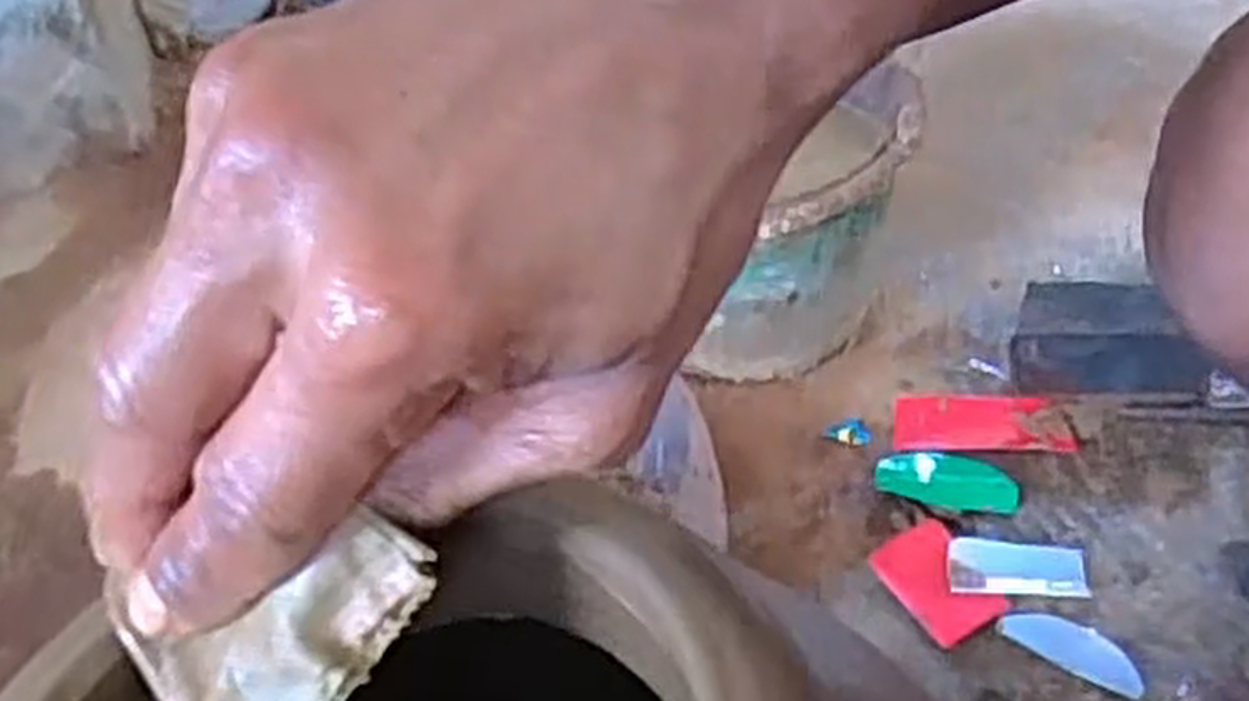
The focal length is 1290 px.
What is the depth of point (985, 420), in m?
0.814
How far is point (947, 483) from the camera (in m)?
0.777
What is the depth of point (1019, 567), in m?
0.713
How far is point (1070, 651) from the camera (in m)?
0.672
